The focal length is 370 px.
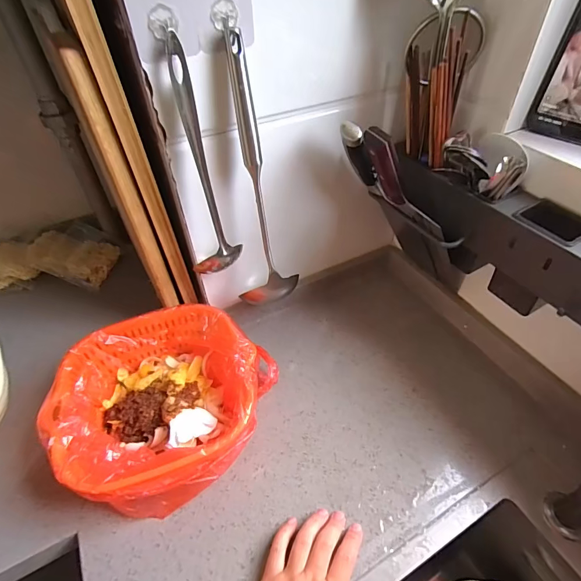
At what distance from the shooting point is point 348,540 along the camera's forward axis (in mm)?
392

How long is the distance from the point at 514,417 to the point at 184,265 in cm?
49.8

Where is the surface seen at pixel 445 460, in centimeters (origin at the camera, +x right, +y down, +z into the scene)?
(19.1, 21.1, 46.3)

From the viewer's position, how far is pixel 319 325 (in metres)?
0.629

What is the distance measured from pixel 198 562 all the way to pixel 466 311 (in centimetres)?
49.4

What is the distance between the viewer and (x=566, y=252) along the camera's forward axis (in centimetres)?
37.0

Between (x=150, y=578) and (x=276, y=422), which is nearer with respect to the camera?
(x=150, y=578)

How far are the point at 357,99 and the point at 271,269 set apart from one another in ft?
0.805

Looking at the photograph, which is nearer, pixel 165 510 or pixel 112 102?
pixel 112 102

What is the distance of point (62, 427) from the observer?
0.409 meters

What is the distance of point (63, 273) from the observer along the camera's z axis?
2.300ft

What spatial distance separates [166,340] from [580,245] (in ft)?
1.708

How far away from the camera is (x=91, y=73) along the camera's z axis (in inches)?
13.93

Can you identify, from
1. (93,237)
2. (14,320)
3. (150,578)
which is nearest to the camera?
(150,578)

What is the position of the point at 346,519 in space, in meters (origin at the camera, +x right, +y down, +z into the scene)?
(0.062, 0.255, 0.417)

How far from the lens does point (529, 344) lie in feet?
1.730

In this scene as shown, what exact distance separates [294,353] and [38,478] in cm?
36.7

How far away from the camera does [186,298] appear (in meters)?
0.573

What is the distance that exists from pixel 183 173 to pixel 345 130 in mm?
194

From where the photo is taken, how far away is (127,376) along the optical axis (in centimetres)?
53.4

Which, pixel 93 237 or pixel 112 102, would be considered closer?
pixel 112 102

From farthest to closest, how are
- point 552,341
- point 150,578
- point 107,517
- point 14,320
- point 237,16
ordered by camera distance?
point 14,320, point 552,341, point 107,517, point 150,578, point 237,16

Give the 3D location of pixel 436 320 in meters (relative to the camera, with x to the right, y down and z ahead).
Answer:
(0.238, 0.049, 0.607)
